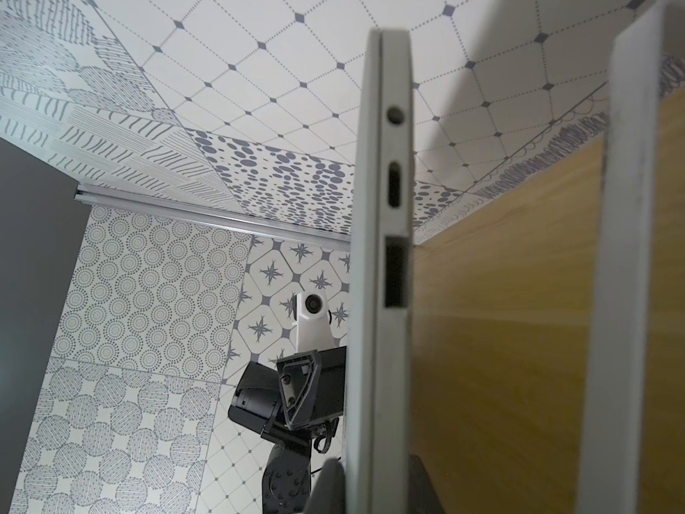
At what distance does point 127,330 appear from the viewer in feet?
2.59

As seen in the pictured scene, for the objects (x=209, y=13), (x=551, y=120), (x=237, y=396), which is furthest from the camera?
(x=237, y=396)

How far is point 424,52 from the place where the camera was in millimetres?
235

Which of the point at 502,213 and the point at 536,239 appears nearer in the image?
the point at 536,239

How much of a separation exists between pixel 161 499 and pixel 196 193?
57.8cm

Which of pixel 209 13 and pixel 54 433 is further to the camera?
pixel 54 433

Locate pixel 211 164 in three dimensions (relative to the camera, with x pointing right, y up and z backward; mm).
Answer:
(-185, 123, -540)

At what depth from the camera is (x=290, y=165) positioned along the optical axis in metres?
0.47

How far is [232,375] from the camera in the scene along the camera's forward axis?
31.15 inches

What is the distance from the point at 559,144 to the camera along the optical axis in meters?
0.30

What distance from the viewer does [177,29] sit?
0.27m

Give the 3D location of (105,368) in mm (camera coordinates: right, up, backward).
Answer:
(-484, -215, -774)

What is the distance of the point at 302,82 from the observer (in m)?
0.30

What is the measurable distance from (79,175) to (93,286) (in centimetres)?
20.9

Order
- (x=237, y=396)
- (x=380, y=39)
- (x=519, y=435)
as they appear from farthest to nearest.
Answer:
(x=237, y=396), (x=519, y=435), (x=380, y=39)

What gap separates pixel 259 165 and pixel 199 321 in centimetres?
43.6

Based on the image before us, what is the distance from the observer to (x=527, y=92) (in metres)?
0.25

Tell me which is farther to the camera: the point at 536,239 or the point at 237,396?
the point at 237,396

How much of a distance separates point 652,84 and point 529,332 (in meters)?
0.10

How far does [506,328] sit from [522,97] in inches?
6.91

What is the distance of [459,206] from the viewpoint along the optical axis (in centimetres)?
50.0

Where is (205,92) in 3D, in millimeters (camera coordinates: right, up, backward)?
(-122, 138, -341)

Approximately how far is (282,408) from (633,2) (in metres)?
0.46
